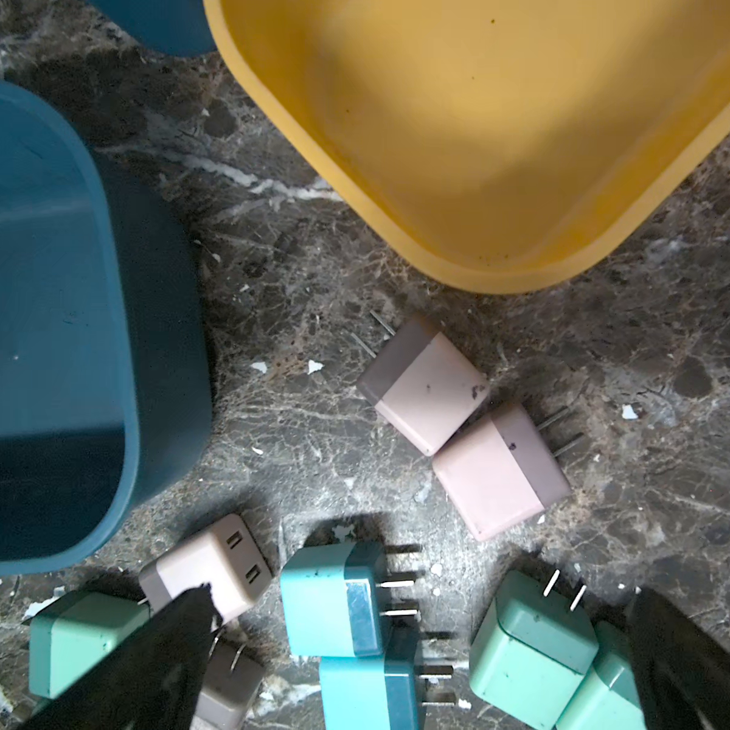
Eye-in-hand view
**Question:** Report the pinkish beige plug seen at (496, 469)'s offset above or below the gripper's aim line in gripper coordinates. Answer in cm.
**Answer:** Down by 2.2 centimeters.

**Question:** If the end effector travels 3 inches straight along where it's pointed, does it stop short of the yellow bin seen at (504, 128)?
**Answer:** Yes.

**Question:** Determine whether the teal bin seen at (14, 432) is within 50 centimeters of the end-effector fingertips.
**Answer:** Yes.

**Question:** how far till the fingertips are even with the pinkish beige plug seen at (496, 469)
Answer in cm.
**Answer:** About 7.2 centimeters.

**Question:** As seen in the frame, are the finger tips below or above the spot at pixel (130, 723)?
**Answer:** Above.

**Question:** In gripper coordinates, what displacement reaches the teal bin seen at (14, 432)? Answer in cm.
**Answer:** Left by 21.7 centimeters, down by 3.7 centimeters, forward by 11.8 centimeters.

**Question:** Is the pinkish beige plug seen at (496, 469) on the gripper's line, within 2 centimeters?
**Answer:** No.

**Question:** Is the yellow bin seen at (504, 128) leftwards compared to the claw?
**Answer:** No.

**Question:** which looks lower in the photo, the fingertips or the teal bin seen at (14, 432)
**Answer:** The fingertips.

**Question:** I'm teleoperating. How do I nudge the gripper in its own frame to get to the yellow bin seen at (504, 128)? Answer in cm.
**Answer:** Right by 3.8 centimeters, up by 9.7 centimeters, forward by 14.7 centimeters.

